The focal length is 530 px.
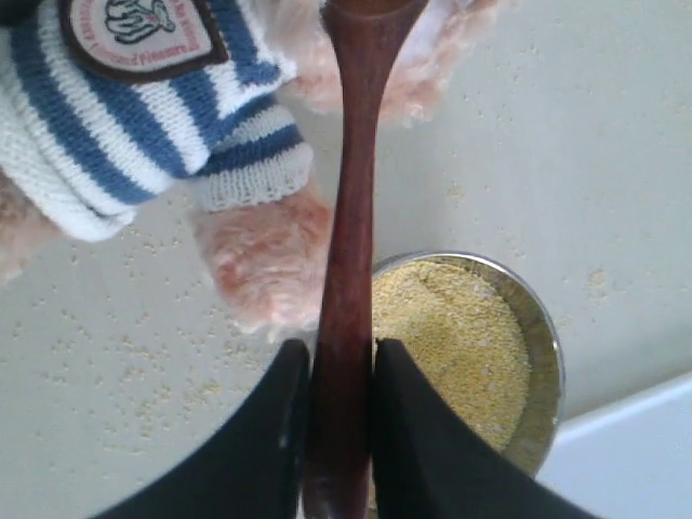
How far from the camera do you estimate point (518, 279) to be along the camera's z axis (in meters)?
0.264

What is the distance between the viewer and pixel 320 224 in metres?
0.175

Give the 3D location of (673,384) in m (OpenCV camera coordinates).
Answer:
(0.232, 0.104, 0.379)

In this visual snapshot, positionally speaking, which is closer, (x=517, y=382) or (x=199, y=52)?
(x=199, y=52)

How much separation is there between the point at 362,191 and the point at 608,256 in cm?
31.1

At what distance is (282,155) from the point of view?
7.01 inches

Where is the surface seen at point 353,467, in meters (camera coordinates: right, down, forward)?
(0.002, 0.042, 0.097)

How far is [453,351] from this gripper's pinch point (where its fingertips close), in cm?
18.2

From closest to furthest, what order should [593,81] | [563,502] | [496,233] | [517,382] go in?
[563,502] → [517,382] → [496,233] → [593,81]

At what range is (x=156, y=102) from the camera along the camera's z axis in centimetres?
14.7

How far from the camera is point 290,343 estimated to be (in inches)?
4.45

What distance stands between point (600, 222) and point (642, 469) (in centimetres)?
17.9

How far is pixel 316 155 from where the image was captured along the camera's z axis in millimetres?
299

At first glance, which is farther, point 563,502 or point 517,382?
point 517,382

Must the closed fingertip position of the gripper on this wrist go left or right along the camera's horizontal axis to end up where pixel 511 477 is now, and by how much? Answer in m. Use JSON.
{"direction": "right", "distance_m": 0.022}

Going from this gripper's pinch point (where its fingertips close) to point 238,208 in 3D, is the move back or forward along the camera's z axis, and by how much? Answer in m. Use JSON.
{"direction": "forward", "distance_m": 0.050}

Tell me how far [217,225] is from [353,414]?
0.295 feet

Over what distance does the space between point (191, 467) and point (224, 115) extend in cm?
11.3

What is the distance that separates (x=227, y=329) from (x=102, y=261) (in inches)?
2.81

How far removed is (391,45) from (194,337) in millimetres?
198

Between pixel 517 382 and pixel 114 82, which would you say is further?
pixel 517 382

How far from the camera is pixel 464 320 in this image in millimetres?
285

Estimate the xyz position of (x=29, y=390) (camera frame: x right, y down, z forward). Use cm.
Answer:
(-14.9, 7.3, 25.6)

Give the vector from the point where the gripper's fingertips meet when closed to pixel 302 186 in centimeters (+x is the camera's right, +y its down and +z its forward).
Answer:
(-1.4, -4.9, 6.0)

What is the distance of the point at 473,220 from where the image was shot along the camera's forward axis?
1.090 feet

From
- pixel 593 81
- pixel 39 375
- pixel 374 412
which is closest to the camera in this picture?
pixel 374 412

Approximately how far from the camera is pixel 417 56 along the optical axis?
18.0 cm
